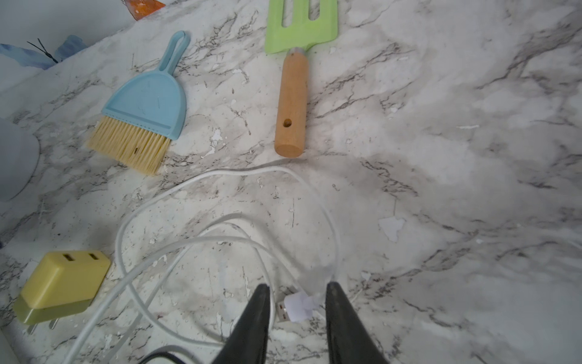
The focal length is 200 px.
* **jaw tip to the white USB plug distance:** 5 cm.
